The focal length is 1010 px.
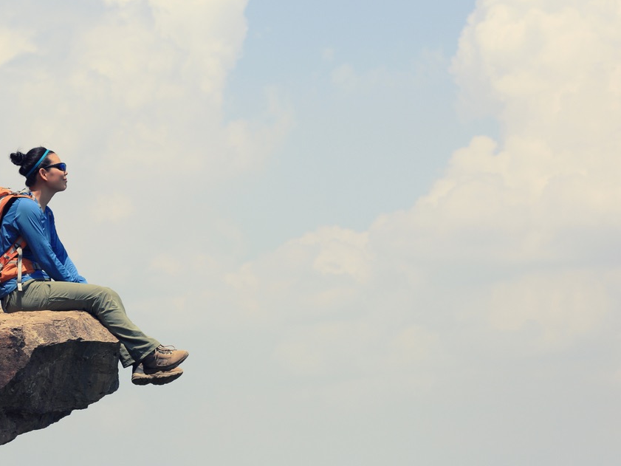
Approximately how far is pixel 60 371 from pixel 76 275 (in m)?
1.23

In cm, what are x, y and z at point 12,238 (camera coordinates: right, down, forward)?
(-340, 7, 1134)

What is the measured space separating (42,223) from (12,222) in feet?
1.10

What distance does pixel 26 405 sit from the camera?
36.7ft

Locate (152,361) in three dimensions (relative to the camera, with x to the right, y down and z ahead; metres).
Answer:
(-1.83, 1.48, 11.53)

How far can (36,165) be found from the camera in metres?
11.6

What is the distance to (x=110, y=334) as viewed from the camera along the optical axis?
11.4m

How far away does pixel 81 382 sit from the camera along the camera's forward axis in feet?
37.8

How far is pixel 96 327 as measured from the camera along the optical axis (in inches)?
447

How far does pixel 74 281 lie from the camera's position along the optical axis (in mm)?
11703

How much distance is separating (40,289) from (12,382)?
114 cm

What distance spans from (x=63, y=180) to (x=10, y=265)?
3.95ft

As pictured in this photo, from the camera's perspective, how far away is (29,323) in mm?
10880

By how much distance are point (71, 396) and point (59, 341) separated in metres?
0.97

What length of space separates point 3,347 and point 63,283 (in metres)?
1.09

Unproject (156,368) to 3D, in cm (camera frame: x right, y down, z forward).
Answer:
(-178, 157, 1154)

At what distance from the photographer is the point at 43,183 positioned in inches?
458

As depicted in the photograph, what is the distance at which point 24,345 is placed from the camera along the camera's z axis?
35.1ft
